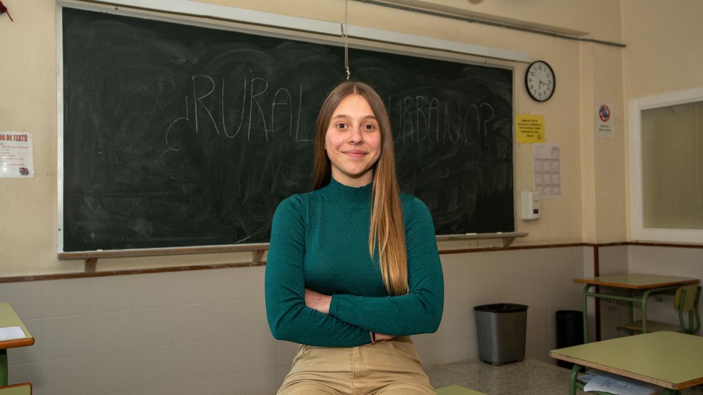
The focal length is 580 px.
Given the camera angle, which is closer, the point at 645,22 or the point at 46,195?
the point at 46,195

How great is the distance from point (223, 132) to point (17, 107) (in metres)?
1.10

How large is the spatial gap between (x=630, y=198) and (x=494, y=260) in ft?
5.35

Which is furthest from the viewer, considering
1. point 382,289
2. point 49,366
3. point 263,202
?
point 263,202

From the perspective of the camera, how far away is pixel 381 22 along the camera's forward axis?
424 centimetres

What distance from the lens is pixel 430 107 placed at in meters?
4.42

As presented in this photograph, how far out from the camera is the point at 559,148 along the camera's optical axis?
5.11 m

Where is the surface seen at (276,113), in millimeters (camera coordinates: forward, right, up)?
(3758, -480, 538)

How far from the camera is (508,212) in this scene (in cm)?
479

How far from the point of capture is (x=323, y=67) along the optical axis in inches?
155

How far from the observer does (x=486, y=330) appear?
14.5 ft

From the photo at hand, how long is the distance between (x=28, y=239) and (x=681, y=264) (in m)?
4.78

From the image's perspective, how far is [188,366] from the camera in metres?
3.44

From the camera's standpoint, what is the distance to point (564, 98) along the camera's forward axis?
516cm

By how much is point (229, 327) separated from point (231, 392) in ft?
1.28

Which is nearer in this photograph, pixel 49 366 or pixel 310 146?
pixel 49 366

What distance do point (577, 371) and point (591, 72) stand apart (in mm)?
3622

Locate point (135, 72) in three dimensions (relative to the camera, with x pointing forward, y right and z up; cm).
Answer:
(334, -123, 72)

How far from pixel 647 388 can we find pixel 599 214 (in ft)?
10.9

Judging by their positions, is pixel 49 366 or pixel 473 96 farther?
pixel 473 96

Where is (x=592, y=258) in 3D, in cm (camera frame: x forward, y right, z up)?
(510, 210, -54)

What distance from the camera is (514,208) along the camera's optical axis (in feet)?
15.8

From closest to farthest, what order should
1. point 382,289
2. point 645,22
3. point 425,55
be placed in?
point 382,289 < point 425,55 < point 645,22
